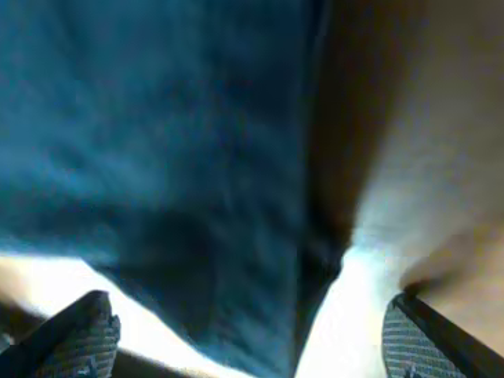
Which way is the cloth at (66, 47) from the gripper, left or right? I'm going with left.
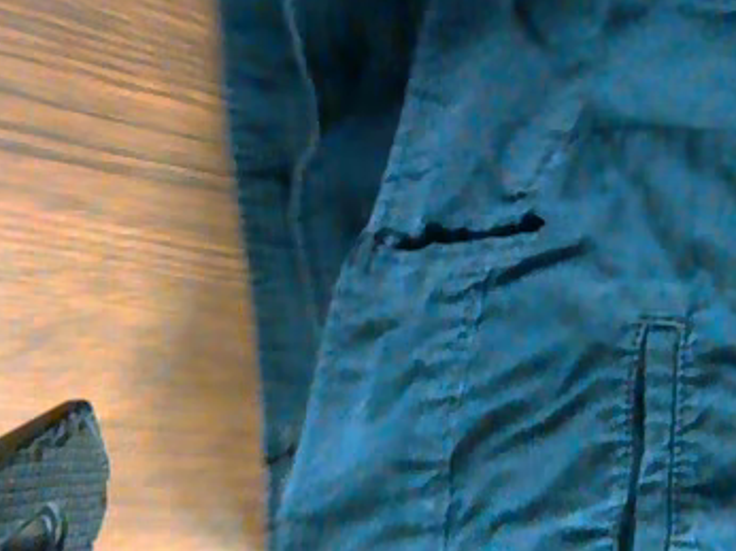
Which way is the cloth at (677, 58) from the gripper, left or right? I'm going with right.
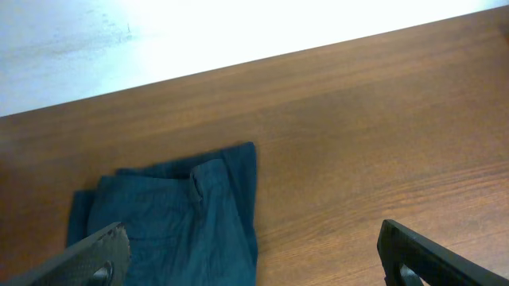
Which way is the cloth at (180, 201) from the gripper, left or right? I'm going with left.
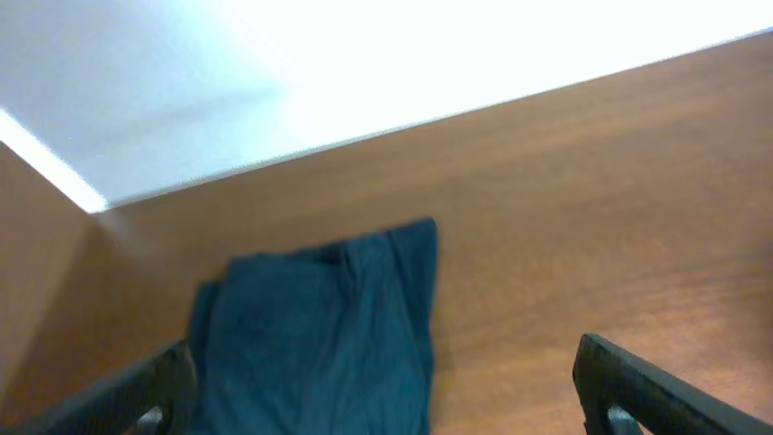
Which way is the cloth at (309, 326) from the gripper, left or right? I'm going with left.
